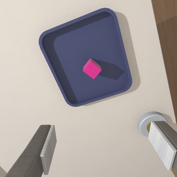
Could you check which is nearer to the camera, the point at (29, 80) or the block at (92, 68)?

the block at (92, 68)

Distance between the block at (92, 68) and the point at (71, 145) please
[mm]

304 millimetres

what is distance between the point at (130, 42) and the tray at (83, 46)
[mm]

121 millimetres

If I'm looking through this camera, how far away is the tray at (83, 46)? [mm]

348 millimetres

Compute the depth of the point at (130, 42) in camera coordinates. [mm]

348 millimetres

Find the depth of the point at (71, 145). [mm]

482 millimetres

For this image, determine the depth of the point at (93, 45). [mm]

347 millimetres

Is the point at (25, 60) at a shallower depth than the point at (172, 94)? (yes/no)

yes

